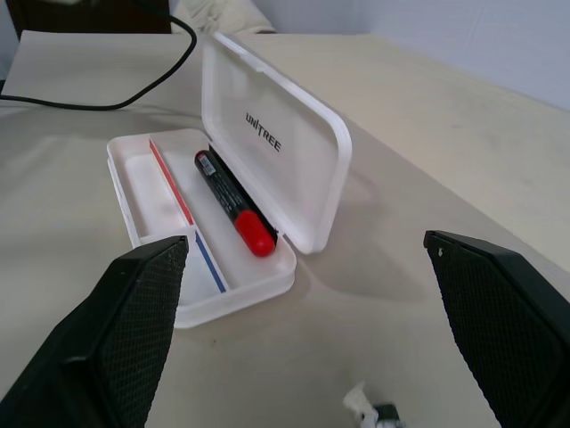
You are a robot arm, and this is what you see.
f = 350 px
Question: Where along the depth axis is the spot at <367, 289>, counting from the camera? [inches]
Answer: 8.5 in

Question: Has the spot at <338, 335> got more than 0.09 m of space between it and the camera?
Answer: Yes

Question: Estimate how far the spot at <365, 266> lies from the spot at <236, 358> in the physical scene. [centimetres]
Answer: 10.7 cm

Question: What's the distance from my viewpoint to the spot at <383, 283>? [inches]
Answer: 8.7 in

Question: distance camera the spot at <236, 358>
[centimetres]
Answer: 16.7 cm

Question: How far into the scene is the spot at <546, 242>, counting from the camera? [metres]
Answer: 0.307 m

